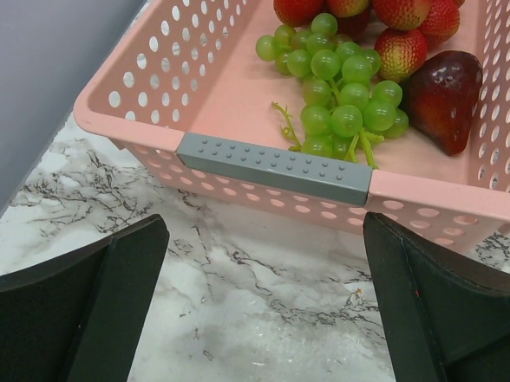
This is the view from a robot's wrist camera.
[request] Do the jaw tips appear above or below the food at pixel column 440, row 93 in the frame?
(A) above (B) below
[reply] (B) below
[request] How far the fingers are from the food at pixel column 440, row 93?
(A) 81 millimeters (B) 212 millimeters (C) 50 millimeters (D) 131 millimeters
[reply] (D) 131 millimeters
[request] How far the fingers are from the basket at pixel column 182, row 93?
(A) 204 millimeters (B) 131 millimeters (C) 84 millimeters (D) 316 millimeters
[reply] (B) 131 millimeters
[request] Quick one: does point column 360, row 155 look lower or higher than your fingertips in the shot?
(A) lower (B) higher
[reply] (B) higher
